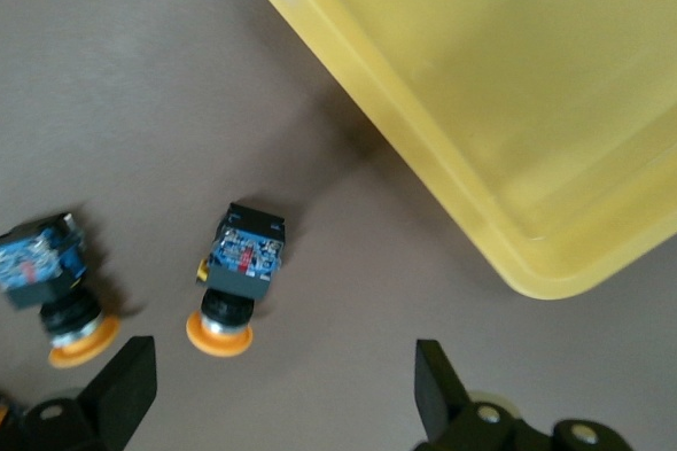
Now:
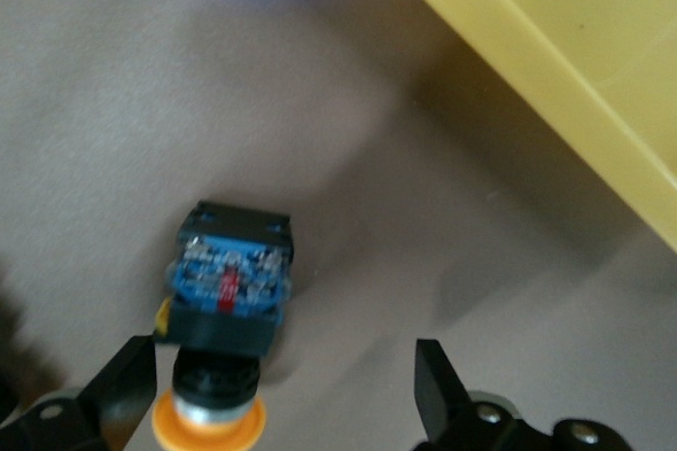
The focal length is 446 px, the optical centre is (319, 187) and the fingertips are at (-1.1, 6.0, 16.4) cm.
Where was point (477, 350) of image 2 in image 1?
[389, 314]
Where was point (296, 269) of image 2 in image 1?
[284, 252]
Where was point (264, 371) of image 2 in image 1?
[256, 307]
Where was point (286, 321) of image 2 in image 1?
[273, 280]
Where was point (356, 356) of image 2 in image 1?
[312, 307]
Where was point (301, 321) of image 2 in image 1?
[281, 282]
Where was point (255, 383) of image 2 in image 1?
[250, 314]
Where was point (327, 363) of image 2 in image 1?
[294, 308]
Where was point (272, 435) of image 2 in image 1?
[257, 346]
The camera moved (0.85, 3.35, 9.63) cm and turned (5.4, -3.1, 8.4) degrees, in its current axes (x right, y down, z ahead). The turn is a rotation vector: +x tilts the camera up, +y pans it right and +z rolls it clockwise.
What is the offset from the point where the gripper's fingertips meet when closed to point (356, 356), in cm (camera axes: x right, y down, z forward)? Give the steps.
In image 1: (312, 307)
Lens distortion: small
Without the rotation = (312, 307) rotated by (-5.4, 3.1, -8.4) degrees = (358, 351)
Parallax in y = 351 − 356 = -5 px, too small to triangulate
Estimated depth ≈ 17.4 cm
Right of the camera = (x − centre x) × depth ÷ focal length = (356 − 319) × 17.4 ÷ 446 = 1.4 cm
Down from the camera = (y − centre y) × depth ÷ focal length = (356 − 187) × 17.4 ÷ 446 = 6.6 cm
From the fingertips = (right, down, depth) − fingertips = (1.4, 6.6, 17.4) − (-1.1, 6.0, 16.4) = (2.5, 0.6, 1.0) cm
Would closing now pinch that exact spot? maybe
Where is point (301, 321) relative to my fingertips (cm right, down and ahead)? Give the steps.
In image 1: (281, 282)
Lens distortion: small
Without the rotation = (281, 282) rotated by (-5.4, 3.1, -8.4) degrees = (322, 329)
Parallax in x = 322 − 301 = 21 px
Pixels from centre = 322 − 319 = 3 px
Depth = (focal length × move right − pixels from centre × move ahead) ÷ parallax = (446 × 0.85 − 3 × 9.63) ÷ 21 = (379.1 − 28.89) ÷ 21 = 350.21 ÷ 21 = 16.7 cm
Right of the camera = (x − centre x) × depth ÷ focal length = (301 − 319) × 16.7 ÷ 446 = -0.7 cm
Down from the camera = (y − centre y) × depth ÷ focal length = (321 − 187) × 16.7 ÷ 446 = 5.0 cm
From the fingertips = (right, down, depth) − fingertips = (-0.7, 5.0, 16.7) − (-1.1, 6.0, 16.4) = (0.4, -1.0, 0.3) cm
Would closing now pinch that exact spot? yes
